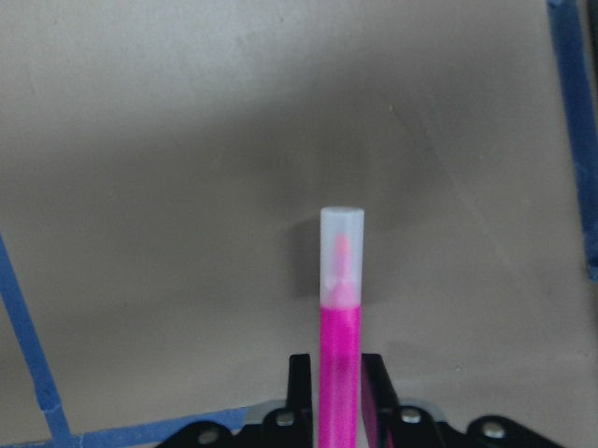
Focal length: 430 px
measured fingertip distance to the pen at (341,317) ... 23 millimetres.
